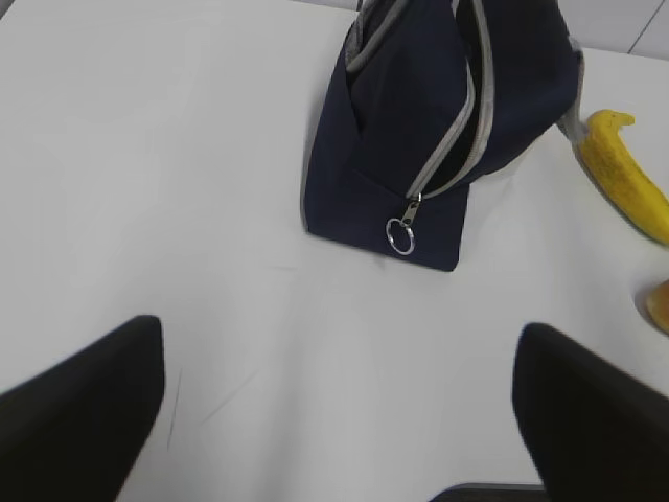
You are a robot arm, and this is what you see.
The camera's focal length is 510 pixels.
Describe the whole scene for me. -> A dark navy bag with an open zipper and a ring-shaped pull sits on a white surface near the top of the view. To its right are a yellow banana and a rounded orange-brown item cut off by the edge of the photo. Dark, blurry gripper parts show in the lower corners.
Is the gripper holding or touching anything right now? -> No, the gripper isn't holding or touching anything.
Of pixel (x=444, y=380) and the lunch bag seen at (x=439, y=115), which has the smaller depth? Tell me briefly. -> Looks like the lunch bag seen at (x=439, y=115).
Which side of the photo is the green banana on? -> The right side, but it's yellow.
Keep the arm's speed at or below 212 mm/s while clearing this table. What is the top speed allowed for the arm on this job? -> The arm may move at up to 212 mm/s.
